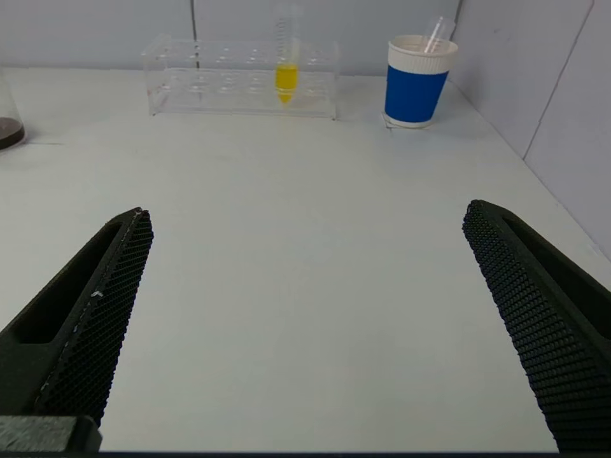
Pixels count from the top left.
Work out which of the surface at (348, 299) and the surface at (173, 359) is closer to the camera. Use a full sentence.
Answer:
Weighing the surface at (348, 299) against the surface at (173, 359) for camera distance, the nearer is the surface at (173, 359).
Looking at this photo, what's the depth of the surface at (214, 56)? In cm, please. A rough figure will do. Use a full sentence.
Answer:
In this image, the depth of the surface at (214, 56) is roughly 65 cm.
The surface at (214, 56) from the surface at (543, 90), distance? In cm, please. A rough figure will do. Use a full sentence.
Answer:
The distance from the surface at (214, 56) to the surface at (543, 90) is 46 cm.
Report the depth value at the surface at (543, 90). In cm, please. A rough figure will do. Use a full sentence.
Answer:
The camera sees the surface at (543, 90) at a depth of 43 cm.
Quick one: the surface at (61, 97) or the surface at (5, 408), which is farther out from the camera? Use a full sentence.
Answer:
From the camera's viewpoint, the farther of the surface at (5, 408) and the surface at (61, 97) is the surface at (61, 97).
